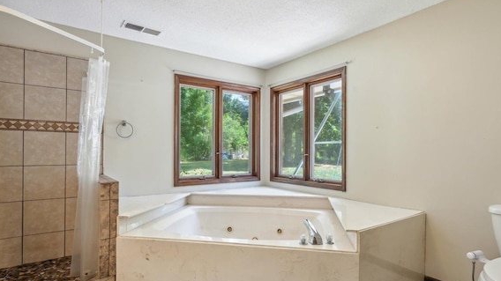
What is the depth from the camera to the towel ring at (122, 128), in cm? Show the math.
Edge pixels: (124, 119), (124, 138)
True span across the view ~ 20.1 cm
Span in the image = 138 - 119 = 19 px
Focal length ~ 270 px
Distance from the camera = focal length * true span / span in the image = 270 * 20.1 / 19 = 285.6 cm
